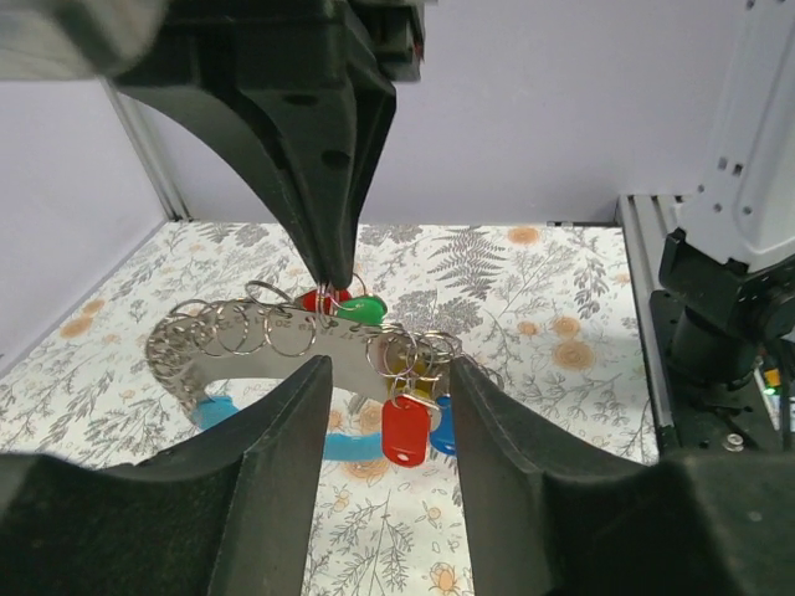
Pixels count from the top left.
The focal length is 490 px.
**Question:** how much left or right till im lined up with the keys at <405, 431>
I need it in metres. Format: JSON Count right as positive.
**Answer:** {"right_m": 0.006}

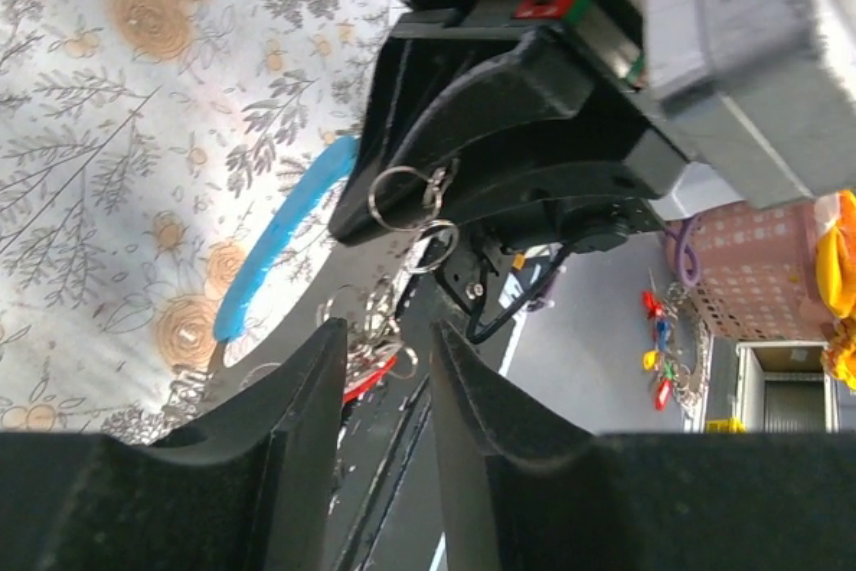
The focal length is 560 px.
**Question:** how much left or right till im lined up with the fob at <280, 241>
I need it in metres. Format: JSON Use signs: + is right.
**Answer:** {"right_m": -0.052}

